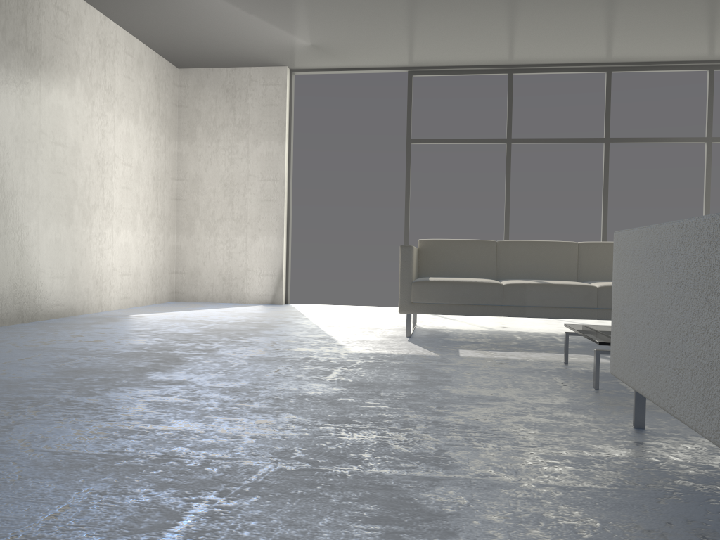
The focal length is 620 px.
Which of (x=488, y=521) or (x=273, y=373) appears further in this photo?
(x=273, y=373)

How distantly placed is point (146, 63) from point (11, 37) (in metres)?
1.91

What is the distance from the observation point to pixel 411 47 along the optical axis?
5.86m

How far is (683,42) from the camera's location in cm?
558

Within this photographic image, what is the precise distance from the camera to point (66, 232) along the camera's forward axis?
188 inches

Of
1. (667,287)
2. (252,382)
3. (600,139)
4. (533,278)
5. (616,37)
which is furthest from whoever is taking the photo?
(600,139)

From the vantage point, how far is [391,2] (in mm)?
4851

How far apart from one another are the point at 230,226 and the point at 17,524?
5.63m

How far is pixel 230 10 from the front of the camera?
509 cm

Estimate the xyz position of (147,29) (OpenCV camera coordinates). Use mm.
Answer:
(-1896, -2140, 5558)

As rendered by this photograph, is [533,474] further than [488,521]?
Yes

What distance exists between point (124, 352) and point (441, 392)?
1.68 metres

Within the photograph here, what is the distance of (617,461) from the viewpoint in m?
1.56

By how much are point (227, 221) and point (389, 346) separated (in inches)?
142

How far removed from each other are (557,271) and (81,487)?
3.74 m

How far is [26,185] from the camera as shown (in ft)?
14.2

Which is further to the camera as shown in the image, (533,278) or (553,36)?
(553,36)

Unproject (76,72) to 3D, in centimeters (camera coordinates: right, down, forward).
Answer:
(-221, -154, 486)

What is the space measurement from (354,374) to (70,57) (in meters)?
3.70

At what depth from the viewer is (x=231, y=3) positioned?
4.95m

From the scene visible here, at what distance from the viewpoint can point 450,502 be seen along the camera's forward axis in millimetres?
1268

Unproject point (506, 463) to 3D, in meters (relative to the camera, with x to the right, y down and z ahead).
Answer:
(0.36, 0.47, 1.53)

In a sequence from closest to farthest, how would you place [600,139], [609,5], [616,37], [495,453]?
[495,453] → [609,5] → [616,37] → [600,139]
